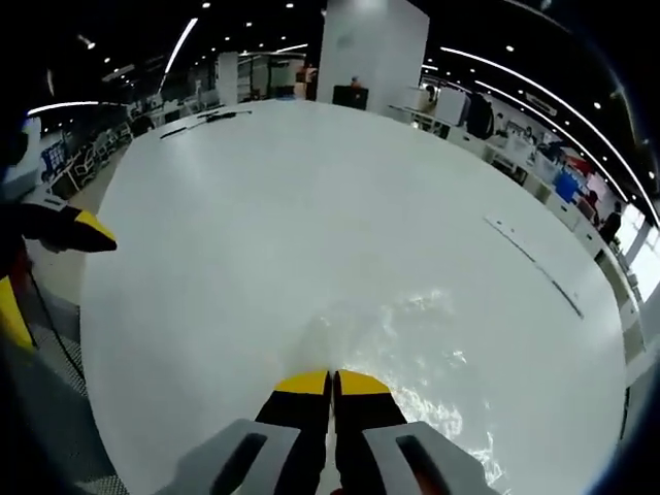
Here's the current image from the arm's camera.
Question: I need to know which of pixel <301, 216> and pixel <240, 151> is farther from the camera.
Answer: pixel <240, 151>

Question: Between pixel <255, 91> and pixel <179, 234>, which is at greater depth?
Answer: pixel <255, 91>

Question: How do pixel <405, 267> and pixel <396, 392> compare, which is closer to the camera?
Answer: pixel <396, 392>

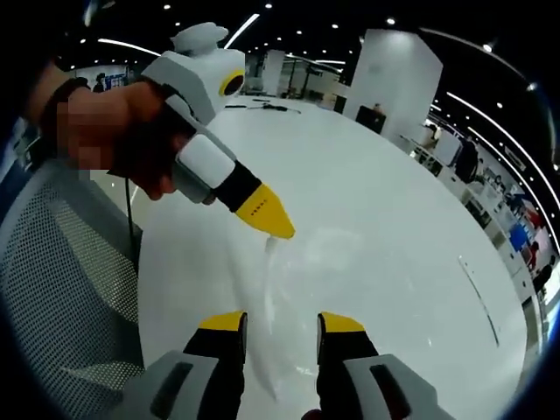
Question: I need to know which of pixel <347, 315> and pixel <325, 136> is farther from the camera.
Answer: pixel <325, 136>

Question: Between pixel <427, 134> and pixel <189, 261>, which is at greater depth?
Answer: pixel <427, 134>

Question: How do pixel <419, 234> and pixel <425, 181> compare, which is closer to the camera?
Answer: pixel <419, 234>

